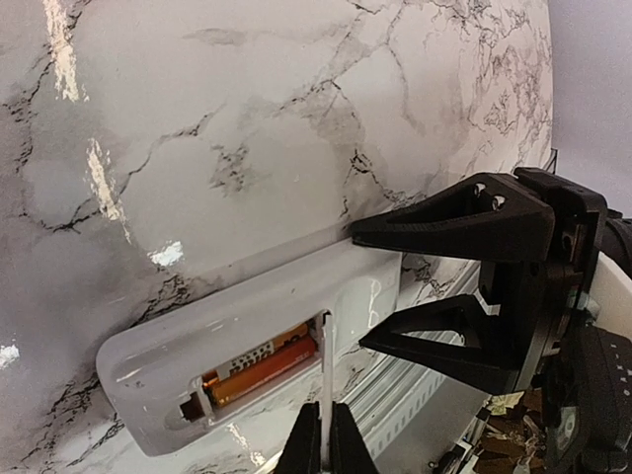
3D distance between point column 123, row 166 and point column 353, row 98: 9 cm
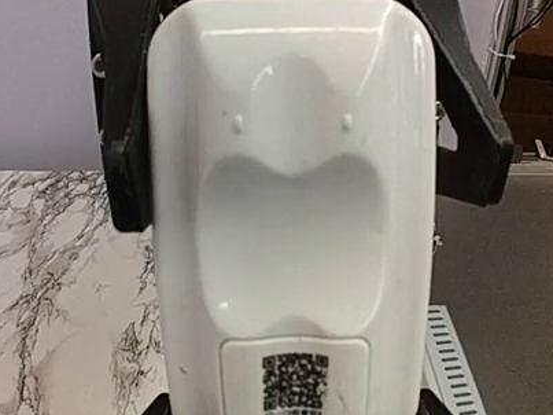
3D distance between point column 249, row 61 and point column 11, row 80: 74 cm
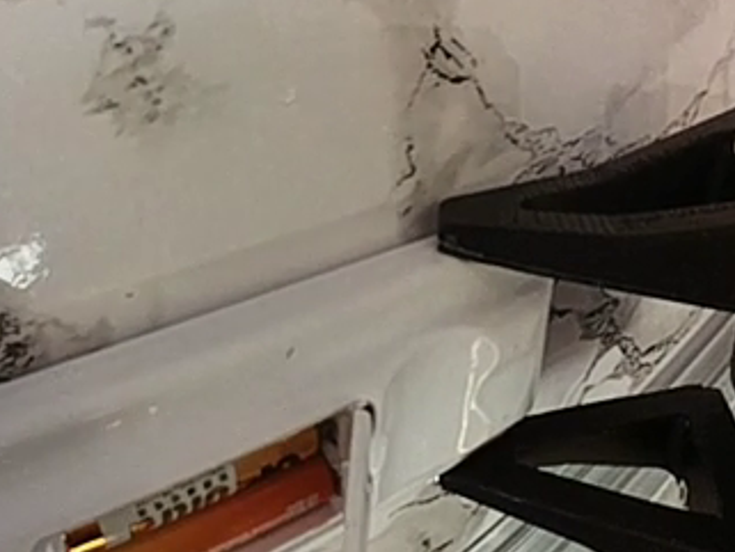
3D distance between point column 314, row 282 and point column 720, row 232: 7 cm
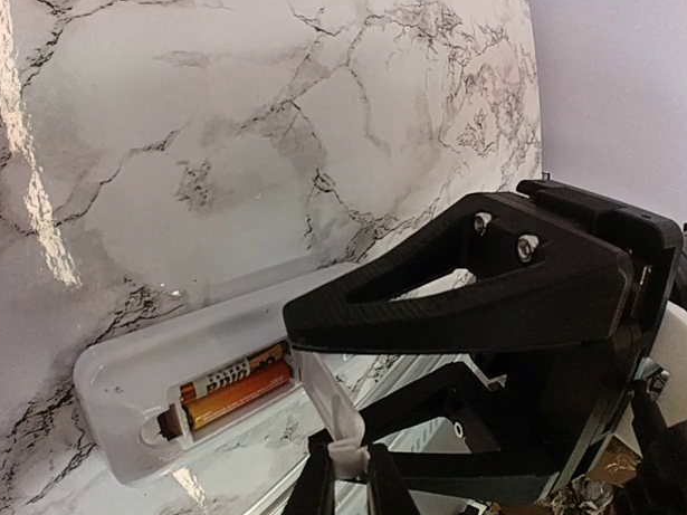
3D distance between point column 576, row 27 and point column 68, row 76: 61 cm
